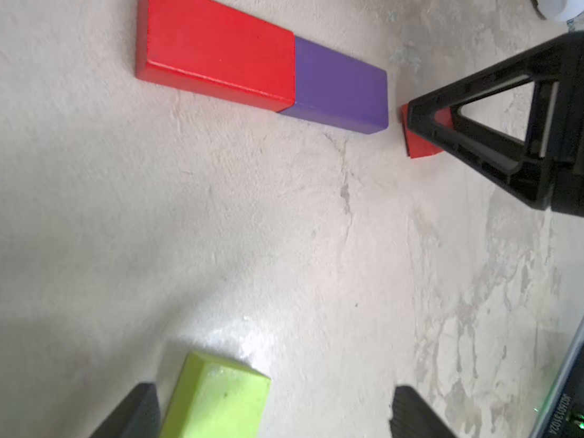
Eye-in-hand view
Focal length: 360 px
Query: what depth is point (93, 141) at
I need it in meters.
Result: 0.110 meters
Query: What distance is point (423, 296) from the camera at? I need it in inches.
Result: 8.6 inches
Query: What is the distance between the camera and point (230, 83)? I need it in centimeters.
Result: 12.5 centimeters
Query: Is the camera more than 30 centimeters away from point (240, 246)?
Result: no
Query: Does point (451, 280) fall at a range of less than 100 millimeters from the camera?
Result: no
